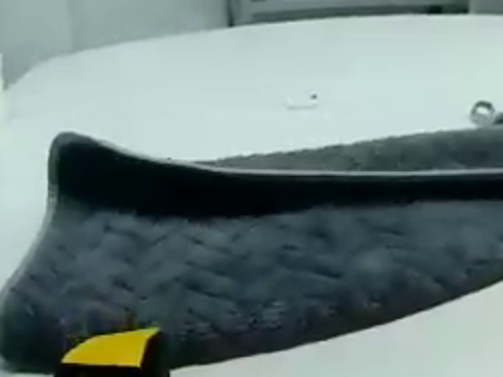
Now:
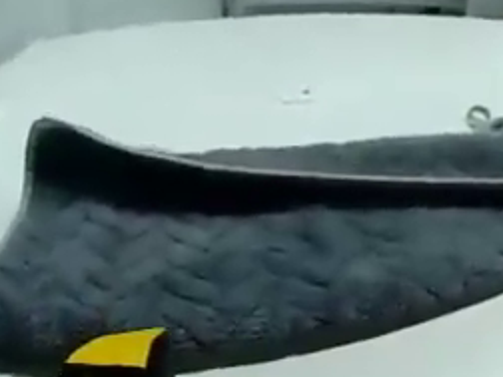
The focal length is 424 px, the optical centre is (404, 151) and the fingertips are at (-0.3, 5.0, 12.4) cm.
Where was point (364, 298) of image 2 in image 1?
[372, 289]
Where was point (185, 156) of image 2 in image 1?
[202, 162]
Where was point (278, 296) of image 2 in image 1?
[294, 288]
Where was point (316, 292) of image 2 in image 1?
[329, 283]
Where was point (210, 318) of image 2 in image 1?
[231, 311]
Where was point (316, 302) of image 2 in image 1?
[329, 293]
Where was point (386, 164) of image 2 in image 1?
[392, 162]
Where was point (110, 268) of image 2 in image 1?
[133, 271]
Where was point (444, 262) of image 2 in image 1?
[448, 252]
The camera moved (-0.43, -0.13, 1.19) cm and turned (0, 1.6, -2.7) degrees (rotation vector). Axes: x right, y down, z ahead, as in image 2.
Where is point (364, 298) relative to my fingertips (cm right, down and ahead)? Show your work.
Match in image 1: (372, 289)
Lens distortion: too large to triangulate
Depth ≈ 16.5 cm
Right of the camera ≈ -1.6 cm
Down from the camera ≈ 6.0 cm
Offset = (right, down, depth) - fingertips = (-1.6, 6.0, 16.5) - (-0.3, 5.0, 12.4) = (-1.3, 1.0, 4.1) cm
If I closed now, would that point be between the fingertips? no
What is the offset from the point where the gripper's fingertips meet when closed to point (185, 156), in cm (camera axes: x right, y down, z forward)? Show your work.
Match in image 1: (202, 162)
Lens distortion: too large to triangulate
Depth ≈ 22.0 cm
Right of the camera ≈ -12.5 cm
Down from the camera ≈ 0.2 cm
Offset = (right, down, depth) - fingertips = (-12.5, 0.2, 22.0) - (-0.3, 5.0, 12.4) = (-12.2, -4.8, 9.6) cm
If I closed now, would that point be between the fingertips? no
